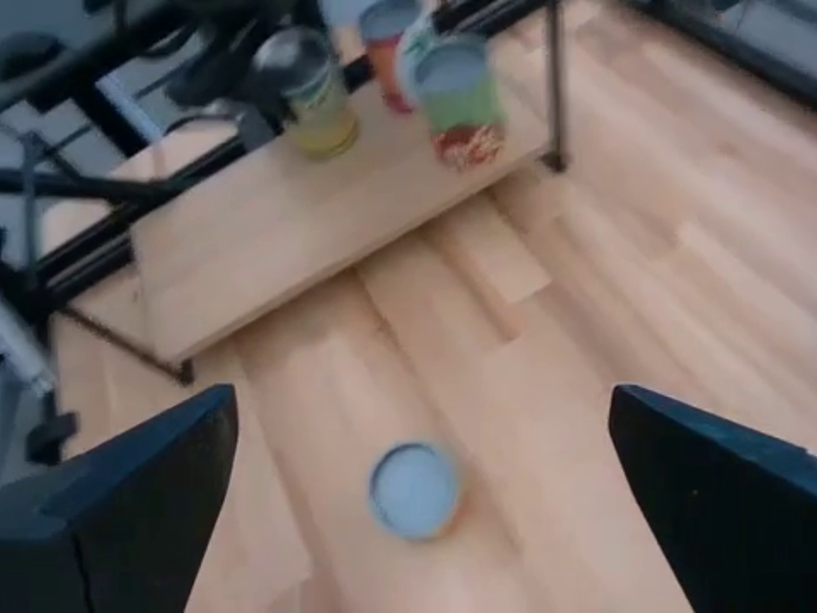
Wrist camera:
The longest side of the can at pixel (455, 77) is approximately 10.2 centimeters.
